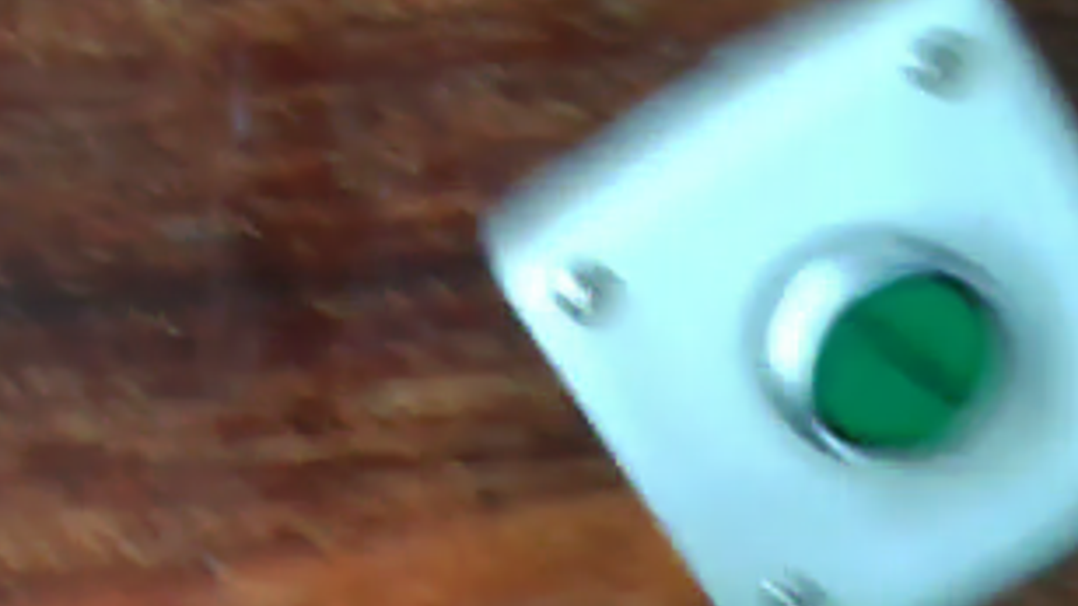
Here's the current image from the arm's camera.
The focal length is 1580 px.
the green button grip opening = 2 cm.
depth to the green button = 19 cm.
